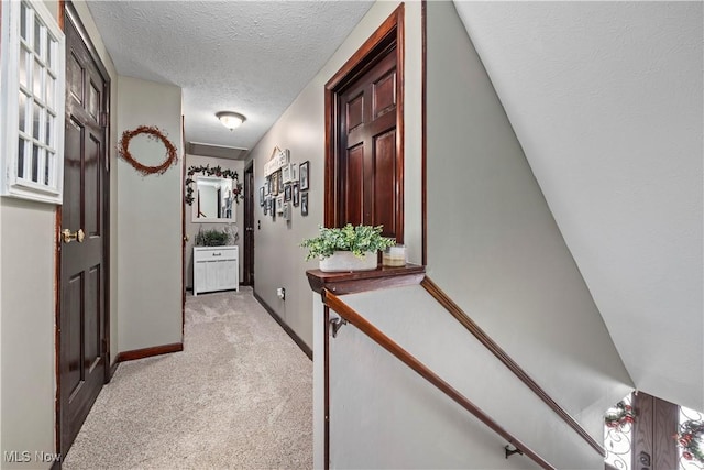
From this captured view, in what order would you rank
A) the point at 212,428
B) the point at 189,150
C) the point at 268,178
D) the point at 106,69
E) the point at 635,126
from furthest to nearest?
1. the point at 189,150
2. the point at 268,178
3. the point at 106,69
4. the point at 212,428
5. the point at 635,126

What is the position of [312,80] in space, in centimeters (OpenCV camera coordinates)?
(-34, -135, 277)

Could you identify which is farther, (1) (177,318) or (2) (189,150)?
(2) (189,150)

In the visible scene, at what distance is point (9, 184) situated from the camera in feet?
3.45

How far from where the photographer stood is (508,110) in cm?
188

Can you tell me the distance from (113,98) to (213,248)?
9.42 ft

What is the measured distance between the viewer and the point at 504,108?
1.89m

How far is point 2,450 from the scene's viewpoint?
1.06 meters

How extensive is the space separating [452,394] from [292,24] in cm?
229

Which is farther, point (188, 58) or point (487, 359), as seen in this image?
point (188, 58)

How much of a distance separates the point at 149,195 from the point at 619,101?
3338 millimetres

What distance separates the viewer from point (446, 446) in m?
1.51

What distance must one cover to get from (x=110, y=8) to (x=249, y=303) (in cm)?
357

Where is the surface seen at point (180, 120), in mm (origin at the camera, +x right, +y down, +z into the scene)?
(-1585, -1060, 2920)

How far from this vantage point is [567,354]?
87.7 inches

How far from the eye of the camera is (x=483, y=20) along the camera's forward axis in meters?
1.63

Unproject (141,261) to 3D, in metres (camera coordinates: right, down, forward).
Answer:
(-1.86, 0.23, 2.79)

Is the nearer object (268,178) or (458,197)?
(458,197)

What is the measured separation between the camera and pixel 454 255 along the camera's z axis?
1660 mm

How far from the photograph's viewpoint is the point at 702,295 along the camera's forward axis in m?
1.84

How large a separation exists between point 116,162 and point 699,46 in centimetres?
358

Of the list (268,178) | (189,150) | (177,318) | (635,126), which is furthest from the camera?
(189,150)

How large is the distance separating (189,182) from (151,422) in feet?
14.0
